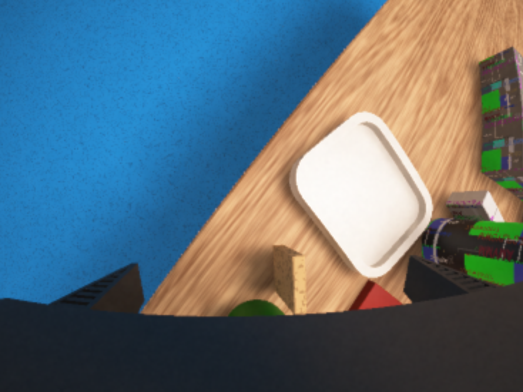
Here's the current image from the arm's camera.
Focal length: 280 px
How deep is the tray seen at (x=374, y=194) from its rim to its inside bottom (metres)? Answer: 0.01 m
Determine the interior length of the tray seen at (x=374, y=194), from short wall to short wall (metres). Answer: 0.11 m
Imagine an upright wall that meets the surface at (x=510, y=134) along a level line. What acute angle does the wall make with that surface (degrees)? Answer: 0 degrees
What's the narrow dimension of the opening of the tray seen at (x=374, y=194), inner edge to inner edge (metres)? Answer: 0.09 m
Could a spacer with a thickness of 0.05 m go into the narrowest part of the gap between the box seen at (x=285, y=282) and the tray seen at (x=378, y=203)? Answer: No
